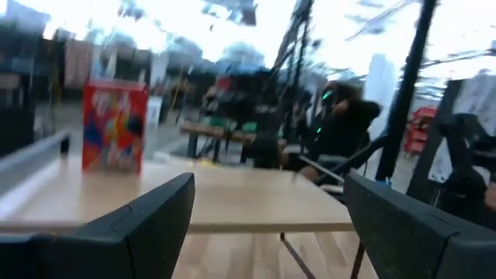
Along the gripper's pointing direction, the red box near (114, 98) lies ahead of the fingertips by 22 cm.
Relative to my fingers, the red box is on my left.
